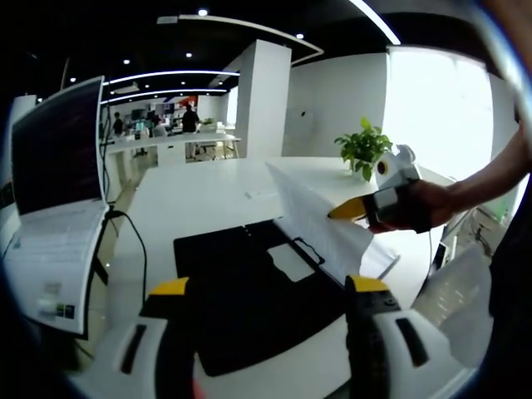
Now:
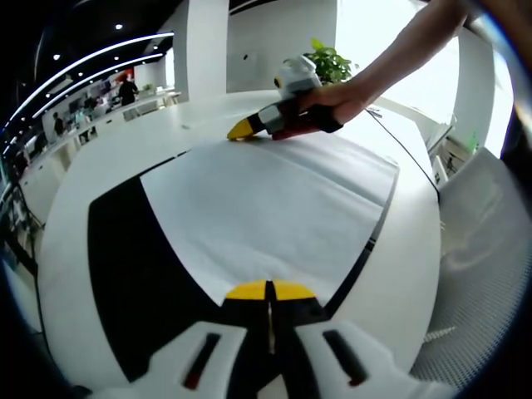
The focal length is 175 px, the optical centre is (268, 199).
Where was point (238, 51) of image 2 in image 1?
[296, 106]
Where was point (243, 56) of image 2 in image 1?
[301, 113]
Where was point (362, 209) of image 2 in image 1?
hidden
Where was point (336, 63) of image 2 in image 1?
[378, 144]
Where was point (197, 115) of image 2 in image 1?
[258, 183]
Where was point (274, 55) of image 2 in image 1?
[329, 116]
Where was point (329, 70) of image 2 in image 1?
[372, 151]
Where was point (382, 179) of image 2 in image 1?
[375, 270]
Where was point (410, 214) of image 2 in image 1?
hidden
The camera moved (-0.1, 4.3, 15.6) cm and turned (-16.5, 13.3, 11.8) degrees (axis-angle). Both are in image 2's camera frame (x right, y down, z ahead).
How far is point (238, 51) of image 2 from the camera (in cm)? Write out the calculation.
Same point in image 1: (296, 106)
Lens distortion: too large to triangulate
Estimated depth ≈ 246.2 cm
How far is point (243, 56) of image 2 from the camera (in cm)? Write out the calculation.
Same point in image 1: (301, 113)
Lens distortion: too large to triangulate
Estimated depth ≈ 247.2 cm
